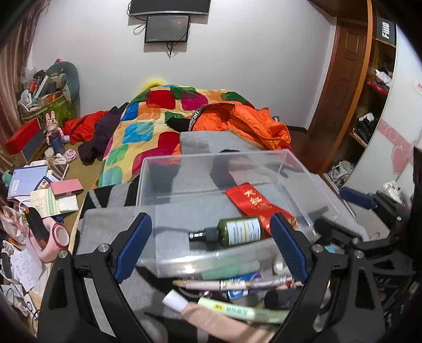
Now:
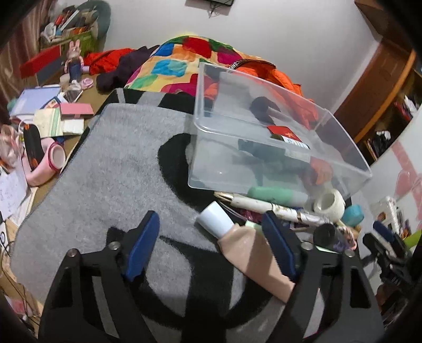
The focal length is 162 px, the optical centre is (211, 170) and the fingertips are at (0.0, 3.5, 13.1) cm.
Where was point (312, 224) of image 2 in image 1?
[264, 287]
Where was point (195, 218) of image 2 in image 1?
[162, 300]
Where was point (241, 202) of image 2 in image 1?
[193, 287]
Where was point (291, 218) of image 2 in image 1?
[241, 288]
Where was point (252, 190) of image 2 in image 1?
[201, 275]
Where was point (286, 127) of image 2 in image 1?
[247, 182]
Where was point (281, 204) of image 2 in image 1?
[232, 277]
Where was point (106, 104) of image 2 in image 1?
[85, 211]
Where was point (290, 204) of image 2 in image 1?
[242, 274]
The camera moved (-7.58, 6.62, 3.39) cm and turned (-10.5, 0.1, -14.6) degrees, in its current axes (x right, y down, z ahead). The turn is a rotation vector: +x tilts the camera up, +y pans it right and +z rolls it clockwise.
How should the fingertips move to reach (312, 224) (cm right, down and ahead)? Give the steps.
In image 1: (264, 287)
Lens distortion: too large to triangulate
Estimated depth ≈ 14.2 cm
Right of the camera ≈ 10.8 cm
Down from the camera ≈ 5.8 cm
Offset = (right, down, depth) - fingertips = (10.8, 5.8, 14.2) - (0.0, 3.5, 13.1) = (10.8, 2.3, 1.1) cm
Between the fingers? no
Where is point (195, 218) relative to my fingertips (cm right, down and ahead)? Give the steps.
In image 1: (162, 300)
Lens distortion: too large to triangulate
Estimated depth ≈ 13.1 cm
Right of the camera = (x - centre x) · depth / focal length = (195 - 211) · 13.1 / 162 = -1.3 cm
Down from the camera = (y - centre y) · depth / focal length = (218 - 170) · 13.1 / 162 = 3.9 cm
Offset = (right, down, depth) - fingertips = (-1.3, 3.9, 13.1) - (0.0, 3.5, 13.1) = (-1.3, 0.4, 0.0) cm
Between the fingers? yes
